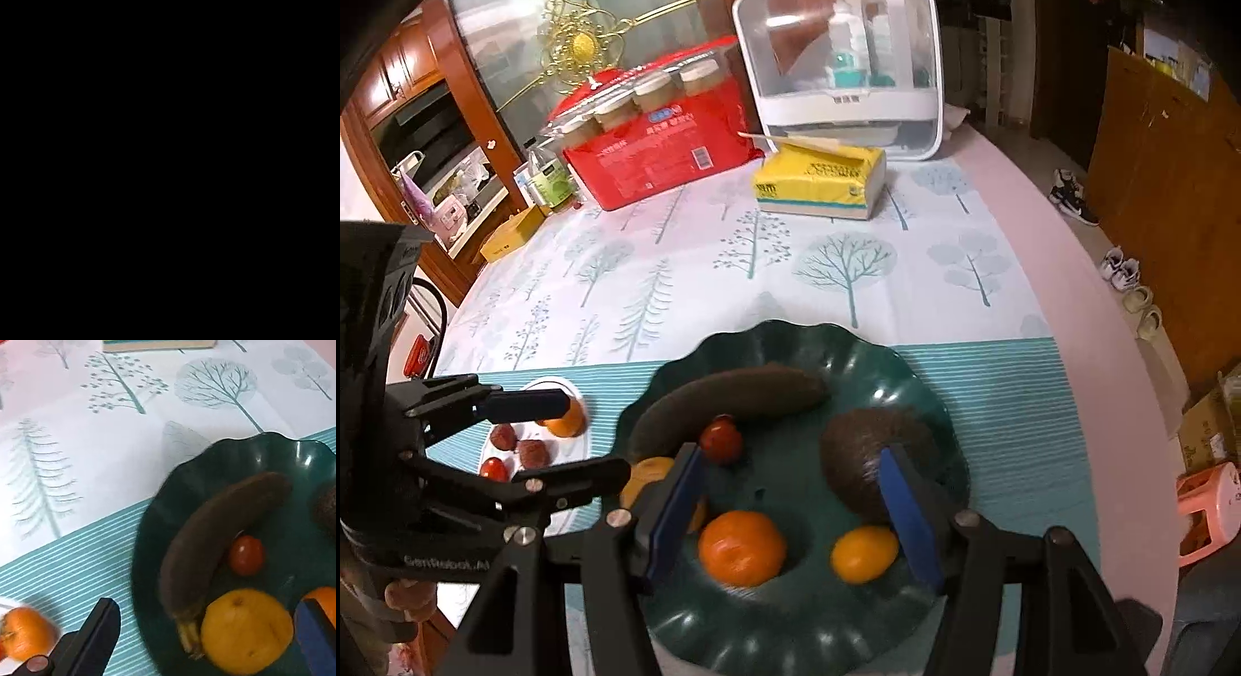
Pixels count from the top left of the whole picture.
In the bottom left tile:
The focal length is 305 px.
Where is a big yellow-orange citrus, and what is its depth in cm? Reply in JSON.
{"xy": [246, 630], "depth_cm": 16.0}
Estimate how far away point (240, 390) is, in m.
0.303
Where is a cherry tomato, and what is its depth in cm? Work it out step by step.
Position in the image: (246, 556)
Opposite edges: (245, 535), (245, 575)
Size in the image = 575 - 535 = 40 px
Actual size: about 2.7 cm
Depth = focal length * actual size / size in the image = 305 * 2.7 / 40 = 20.6 cm
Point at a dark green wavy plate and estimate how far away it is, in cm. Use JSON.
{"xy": [255, 443], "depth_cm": 24.7}
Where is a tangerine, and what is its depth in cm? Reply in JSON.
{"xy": [334, 609], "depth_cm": 18.0}
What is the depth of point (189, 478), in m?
0.226
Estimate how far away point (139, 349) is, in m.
0.311
